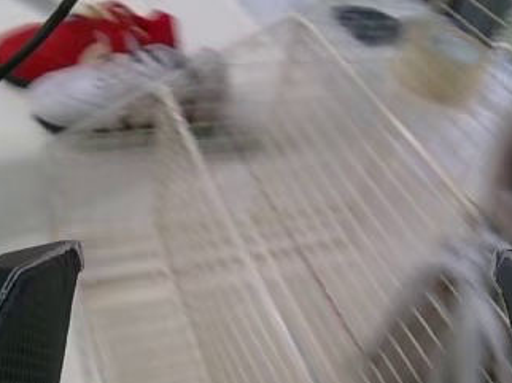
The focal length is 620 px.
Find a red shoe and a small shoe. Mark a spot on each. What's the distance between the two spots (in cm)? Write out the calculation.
Red shoe: at (107, 27), depth ≈ 50.6 cm
Small shoe: at (102, 97), depth ≈ 47.1 cm
Gap across the image ≈ 6.6 cm
Depth gap = 50.6 - 47.1 = 3.5 cm
Distance = √(gap across the image² + depth gap²) = √(6.6² + 3.5²) = 7.5 cm
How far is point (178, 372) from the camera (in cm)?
34.9
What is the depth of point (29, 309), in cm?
7.7
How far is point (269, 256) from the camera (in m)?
0.419
